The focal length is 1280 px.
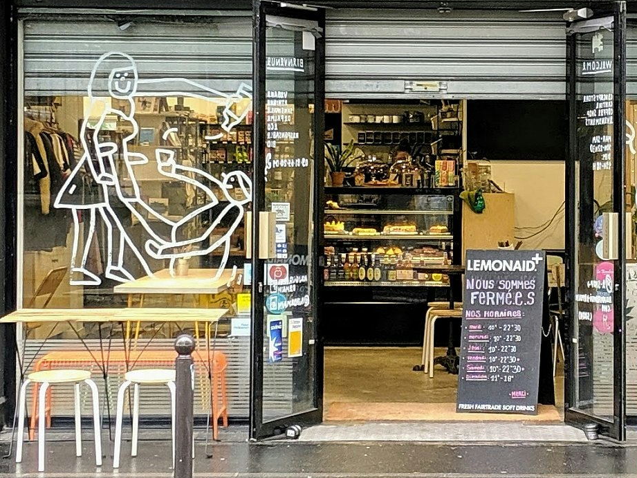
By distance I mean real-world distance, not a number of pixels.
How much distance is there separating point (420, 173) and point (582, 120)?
4.99m

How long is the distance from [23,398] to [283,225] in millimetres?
2153

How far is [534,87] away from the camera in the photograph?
9.55 m

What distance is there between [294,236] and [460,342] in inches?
78.1

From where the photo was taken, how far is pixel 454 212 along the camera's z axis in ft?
45.4

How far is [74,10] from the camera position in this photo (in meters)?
9.47

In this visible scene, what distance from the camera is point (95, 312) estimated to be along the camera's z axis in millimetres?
8478

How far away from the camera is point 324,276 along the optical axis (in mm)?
13483

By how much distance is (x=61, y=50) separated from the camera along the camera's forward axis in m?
9.57

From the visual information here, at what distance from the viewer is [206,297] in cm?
970

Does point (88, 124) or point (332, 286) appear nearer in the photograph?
point (88, 124)

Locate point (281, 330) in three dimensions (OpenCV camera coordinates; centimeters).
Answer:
(-26, 65, 916)

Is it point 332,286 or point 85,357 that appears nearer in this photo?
point 85,357

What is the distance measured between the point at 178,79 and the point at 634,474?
436 cm

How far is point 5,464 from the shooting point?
8318 millimetres

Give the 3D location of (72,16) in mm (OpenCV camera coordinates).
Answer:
(-1785, -1618, 9520)

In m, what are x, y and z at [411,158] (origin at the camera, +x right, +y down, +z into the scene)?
(1.05, -0.90, 14.29)

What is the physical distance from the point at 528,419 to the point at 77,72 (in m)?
4.24

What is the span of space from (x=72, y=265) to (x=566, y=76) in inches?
154

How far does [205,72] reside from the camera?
9583 millimetres
